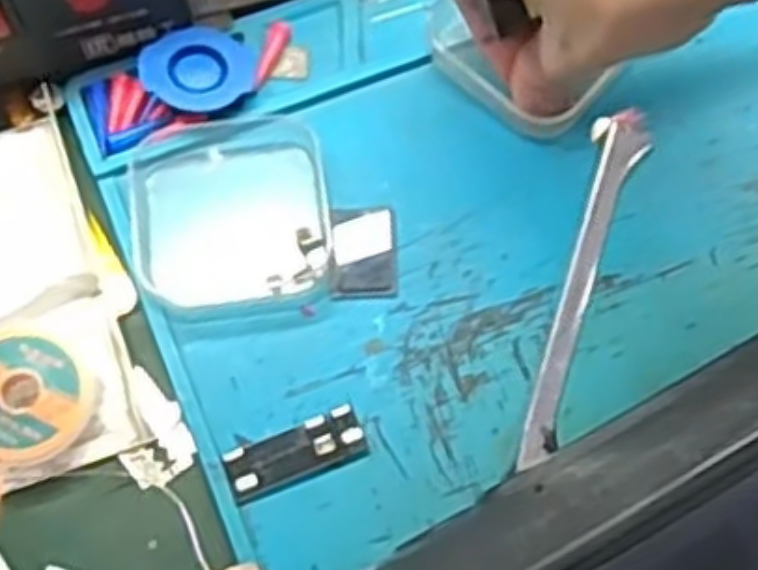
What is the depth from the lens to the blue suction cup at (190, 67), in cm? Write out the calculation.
Edges: (134, 72), (259, 72)
True size across the view: about 4.3 cm
Size in the image = 259 - 134 = 125 px
Focal length: about 1160 px
Distance = focal length * true size / size in the image = 1160 * 4.3 / 125 = 39.9 cm
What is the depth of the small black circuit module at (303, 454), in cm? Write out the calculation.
Edges: (225, 481), (364, 428)
True size across the view: about 4.6 cm
Size in the image = sqrt((364 - 225)^2 + (481 - 428)^2) = 149 px
Distance = focal length * true size / size in the image = 1160 * 4.6 / 149 = 35.8 cm
